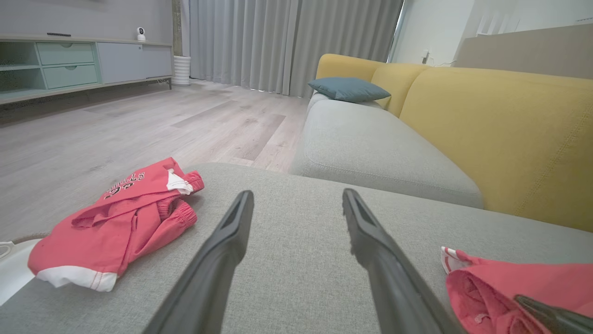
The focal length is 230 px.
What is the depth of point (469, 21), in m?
1.427
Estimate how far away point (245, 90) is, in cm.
346.8
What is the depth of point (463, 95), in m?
0.892
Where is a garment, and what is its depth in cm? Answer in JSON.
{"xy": [139, 216], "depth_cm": 25.7}
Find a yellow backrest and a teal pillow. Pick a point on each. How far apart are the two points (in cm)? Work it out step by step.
Yellow backrest: at (505, 119), depth ≈ 66.2 cm
Teal pillow: at (350, 89), depth ≈ 162.1 cm
Offset across the image ≈ 51.5 cm
Depth offset = 162.1 - 66.2 = 95.9 cm
Total distance = √(offset across the image² + depth offset²) = √(51.5² + 95.9²) = 108.9 cm
